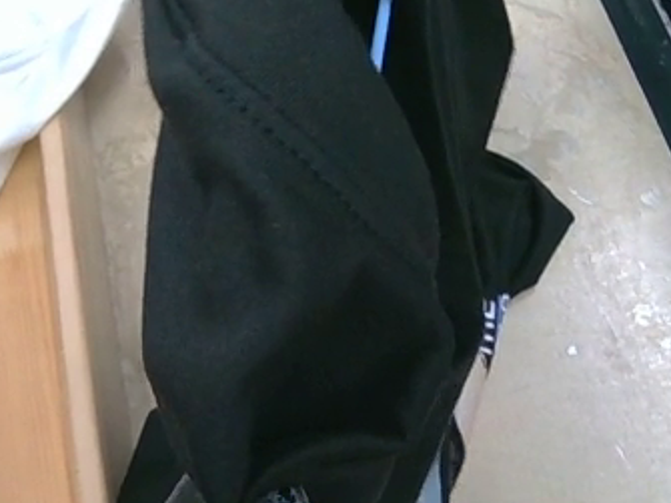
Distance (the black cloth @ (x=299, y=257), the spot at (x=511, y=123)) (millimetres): 432
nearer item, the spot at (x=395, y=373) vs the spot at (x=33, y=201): spot at (x=395, y=373)
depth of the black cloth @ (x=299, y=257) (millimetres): 114
